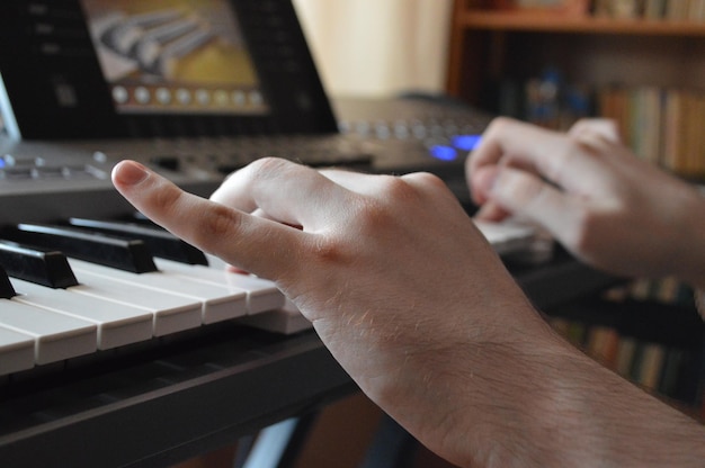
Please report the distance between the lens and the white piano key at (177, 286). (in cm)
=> It's about 55.2 cm away.
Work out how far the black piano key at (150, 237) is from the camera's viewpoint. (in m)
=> 0.613 m or so.
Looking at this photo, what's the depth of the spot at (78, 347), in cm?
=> Looks like 48.3 cm.
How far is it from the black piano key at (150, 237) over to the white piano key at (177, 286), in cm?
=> That's roughly 6.7 cm.
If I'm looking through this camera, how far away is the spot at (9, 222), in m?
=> Roughly 0.615 m from the viewpoint.
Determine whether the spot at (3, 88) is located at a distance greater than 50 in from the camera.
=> No
